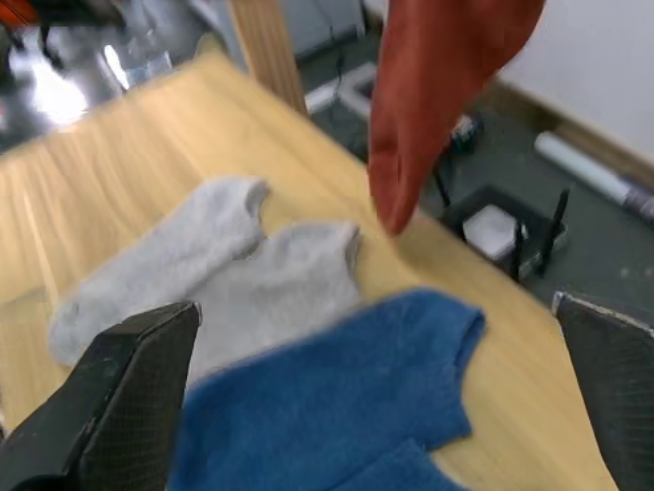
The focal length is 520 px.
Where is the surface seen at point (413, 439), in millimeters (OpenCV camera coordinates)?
(41, 92, 243)

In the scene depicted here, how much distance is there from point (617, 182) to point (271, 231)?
3.187 feet

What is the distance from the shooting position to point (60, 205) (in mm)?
442

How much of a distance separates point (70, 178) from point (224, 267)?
223 millimetres

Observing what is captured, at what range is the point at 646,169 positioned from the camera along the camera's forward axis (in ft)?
3.485

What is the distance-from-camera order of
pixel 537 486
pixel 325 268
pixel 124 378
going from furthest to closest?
1. pixel 325 268
2. pixel 537 486
3. pixel 124 378

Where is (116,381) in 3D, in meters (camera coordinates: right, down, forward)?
(-0.028, 0.018, 0.069)

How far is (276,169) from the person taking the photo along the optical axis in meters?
0.411

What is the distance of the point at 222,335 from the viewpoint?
29.6cm

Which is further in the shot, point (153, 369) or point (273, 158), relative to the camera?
point (273, 158)

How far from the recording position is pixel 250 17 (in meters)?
0.496

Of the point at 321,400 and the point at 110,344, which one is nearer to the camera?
the point at 110,344

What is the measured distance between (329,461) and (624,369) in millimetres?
190

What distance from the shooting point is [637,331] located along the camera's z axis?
76mm

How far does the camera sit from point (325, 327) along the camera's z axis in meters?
0.295

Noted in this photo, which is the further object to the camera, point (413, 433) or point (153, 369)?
point (413, 433)

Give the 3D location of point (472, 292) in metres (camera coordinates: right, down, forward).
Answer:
(0.084, 0.027, 0.296)

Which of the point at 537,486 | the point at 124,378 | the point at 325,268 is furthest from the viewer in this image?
the point at 325,268

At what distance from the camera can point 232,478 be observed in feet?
0.795

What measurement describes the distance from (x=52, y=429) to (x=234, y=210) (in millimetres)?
317

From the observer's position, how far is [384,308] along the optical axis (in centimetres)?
29.5

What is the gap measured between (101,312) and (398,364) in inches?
7.59
